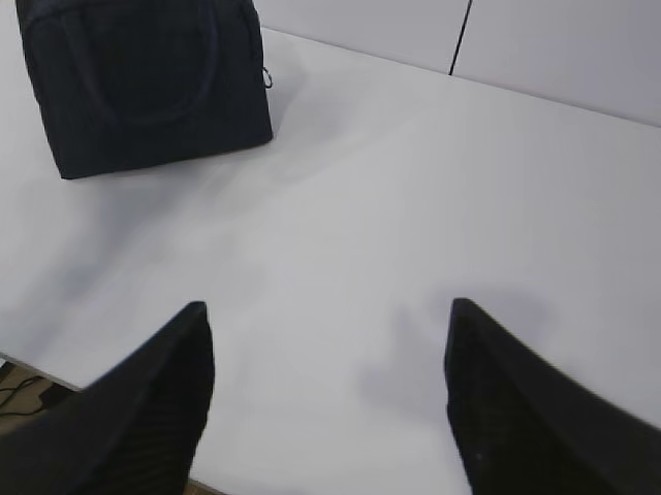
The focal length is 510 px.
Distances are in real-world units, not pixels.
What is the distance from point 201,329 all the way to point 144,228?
0.433 meters

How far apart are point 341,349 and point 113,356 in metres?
0.189

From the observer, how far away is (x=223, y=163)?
58.0 cm

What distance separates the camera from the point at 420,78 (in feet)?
2.339

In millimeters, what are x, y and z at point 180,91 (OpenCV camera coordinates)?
(-153, -139, 513)

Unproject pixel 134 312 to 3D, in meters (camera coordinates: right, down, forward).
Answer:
(-0.173, 0.074, 0.446)

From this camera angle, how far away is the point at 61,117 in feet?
1.639

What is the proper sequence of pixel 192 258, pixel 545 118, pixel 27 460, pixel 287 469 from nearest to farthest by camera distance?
pixel 27 460 → pixel 287 469 → pixel 192 258 → pixel 545 118

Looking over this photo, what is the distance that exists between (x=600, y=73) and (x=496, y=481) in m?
0.680

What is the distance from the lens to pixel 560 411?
0.244ft

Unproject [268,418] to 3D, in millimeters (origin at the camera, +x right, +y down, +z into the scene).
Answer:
(-50, 148, 397)

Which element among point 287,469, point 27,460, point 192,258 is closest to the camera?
point 27,460

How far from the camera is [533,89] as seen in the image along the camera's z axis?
69.7 cm

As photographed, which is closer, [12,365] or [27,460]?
[27,460]

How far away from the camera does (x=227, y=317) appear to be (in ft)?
1.483

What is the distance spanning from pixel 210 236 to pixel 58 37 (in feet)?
0.722

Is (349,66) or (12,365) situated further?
(349,66)

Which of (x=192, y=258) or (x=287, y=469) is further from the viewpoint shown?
(x=192, y=258)

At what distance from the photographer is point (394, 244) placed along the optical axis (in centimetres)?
51.5

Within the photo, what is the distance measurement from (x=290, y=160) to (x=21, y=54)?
1.414 ft

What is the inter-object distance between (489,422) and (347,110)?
0.593 m

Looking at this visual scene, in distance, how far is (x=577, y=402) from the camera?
0.077 m

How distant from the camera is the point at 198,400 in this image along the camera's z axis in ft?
0.351
